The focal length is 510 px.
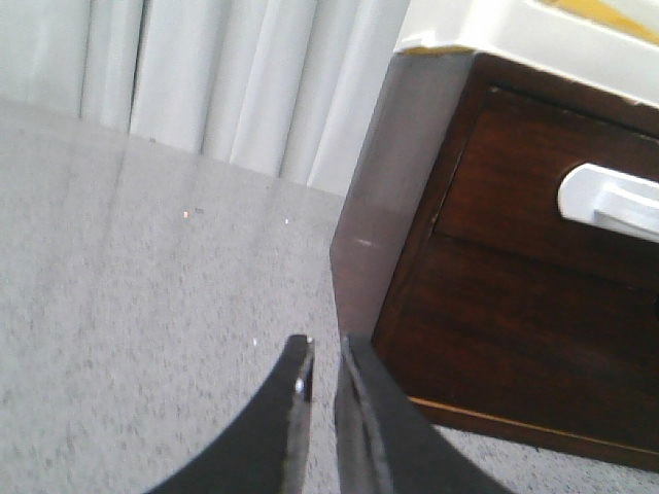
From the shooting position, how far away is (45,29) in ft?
2.443

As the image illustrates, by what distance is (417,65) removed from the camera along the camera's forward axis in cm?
37.6

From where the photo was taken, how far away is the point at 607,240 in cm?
28.0

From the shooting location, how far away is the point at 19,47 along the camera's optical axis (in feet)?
2.473

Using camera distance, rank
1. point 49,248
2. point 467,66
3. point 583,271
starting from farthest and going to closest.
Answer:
point 49,248 > point 583,271 > point 467,66

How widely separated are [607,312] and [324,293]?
23.3 cm

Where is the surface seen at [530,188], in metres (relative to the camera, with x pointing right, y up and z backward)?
(0.107, 0.020, -0.271)

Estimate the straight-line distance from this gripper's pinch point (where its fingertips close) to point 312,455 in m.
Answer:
0.178

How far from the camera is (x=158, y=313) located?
35.4 cm

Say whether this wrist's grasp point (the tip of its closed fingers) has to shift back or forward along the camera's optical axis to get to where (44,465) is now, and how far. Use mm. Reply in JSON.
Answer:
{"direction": "forward", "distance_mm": 106}

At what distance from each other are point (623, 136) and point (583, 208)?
1.66 inches

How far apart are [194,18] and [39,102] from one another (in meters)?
0.276

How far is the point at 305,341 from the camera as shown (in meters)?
0.109

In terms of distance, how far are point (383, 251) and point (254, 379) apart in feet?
0.371

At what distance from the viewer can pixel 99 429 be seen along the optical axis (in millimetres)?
248

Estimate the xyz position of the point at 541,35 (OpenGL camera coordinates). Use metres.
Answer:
(0.107, 0.097, -0.260)

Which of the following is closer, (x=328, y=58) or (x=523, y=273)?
(x=523, y=273)

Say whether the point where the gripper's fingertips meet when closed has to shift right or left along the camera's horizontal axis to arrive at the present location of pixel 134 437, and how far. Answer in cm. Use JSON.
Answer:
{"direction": "left", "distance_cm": 9.5}

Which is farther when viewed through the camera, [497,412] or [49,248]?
[49,248]

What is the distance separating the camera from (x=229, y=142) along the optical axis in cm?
80.7

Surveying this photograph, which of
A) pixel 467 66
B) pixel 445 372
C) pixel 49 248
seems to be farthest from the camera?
pixel 49 248

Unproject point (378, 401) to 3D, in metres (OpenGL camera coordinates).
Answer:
(0.008, -0.029, -0.083)

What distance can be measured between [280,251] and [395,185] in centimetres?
21.6

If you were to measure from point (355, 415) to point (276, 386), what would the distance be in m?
0.014

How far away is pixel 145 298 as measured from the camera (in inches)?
14.48

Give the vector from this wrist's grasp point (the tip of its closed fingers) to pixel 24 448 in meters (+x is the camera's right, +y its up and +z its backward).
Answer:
(-0.135, -0.065, -0.111)
